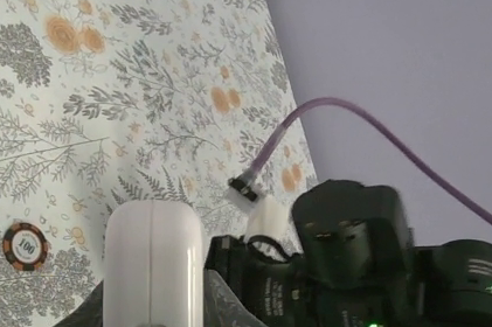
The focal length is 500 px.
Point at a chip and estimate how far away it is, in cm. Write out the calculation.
Position in the image: (25, 243)
Opposite edges: (25, 222), (25, 270)
Size in the image = 270 - 222 = 48 px
Physical size ≈ 3.9 cm
Depth = focal length · physical size / size in the image = 500 · 3.9 / 48 = 40.6 cm
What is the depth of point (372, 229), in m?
0.315
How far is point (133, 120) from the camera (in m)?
0.546
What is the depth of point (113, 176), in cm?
50.3
